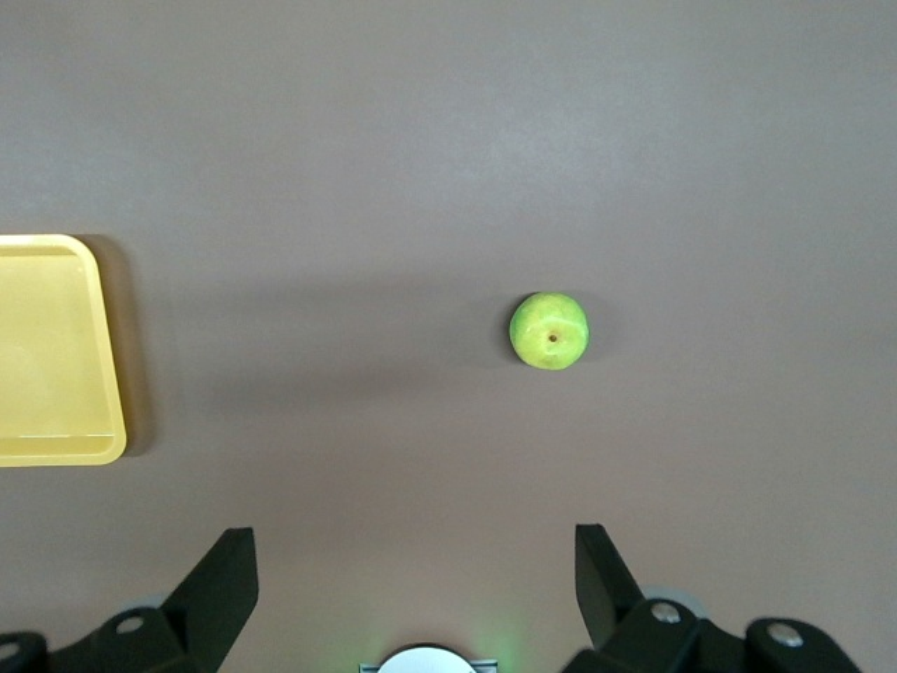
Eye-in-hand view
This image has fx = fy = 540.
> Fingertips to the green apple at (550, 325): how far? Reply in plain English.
Straight-line range from the fingertips to the green apple at (550, 325): 40.6 cm.
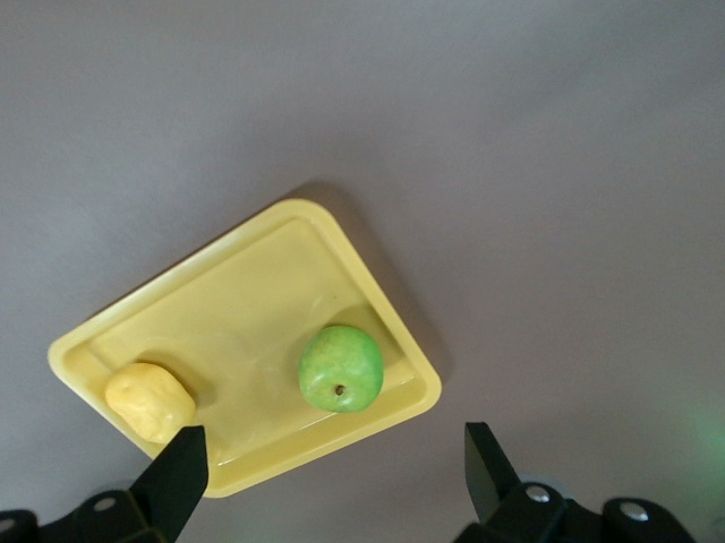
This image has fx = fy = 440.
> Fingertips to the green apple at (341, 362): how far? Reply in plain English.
Straight-line range from the fingertips to the green apple at (341, 362): 22.2 cm.
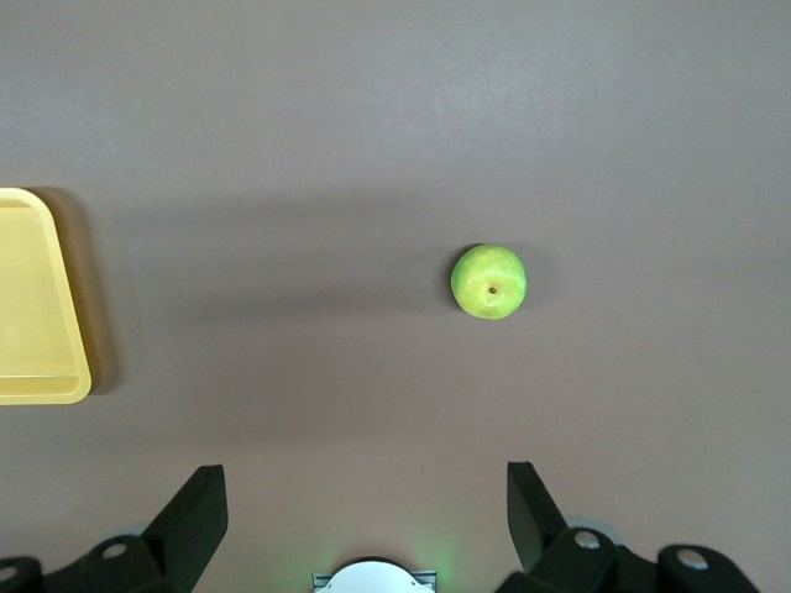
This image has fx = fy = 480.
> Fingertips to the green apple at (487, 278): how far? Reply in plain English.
Straight-line range from the fingertips to the green apple at (487, 278): 36.3 cm.
